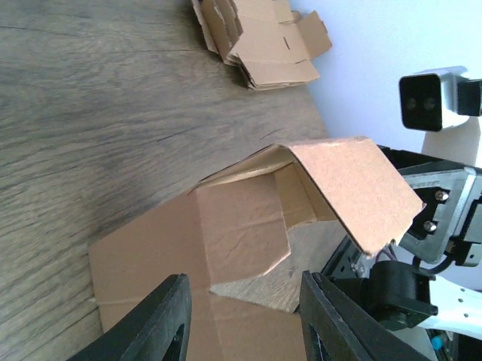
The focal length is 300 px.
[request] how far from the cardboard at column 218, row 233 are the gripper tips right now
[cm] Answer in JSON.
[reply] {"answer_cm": 4.3}
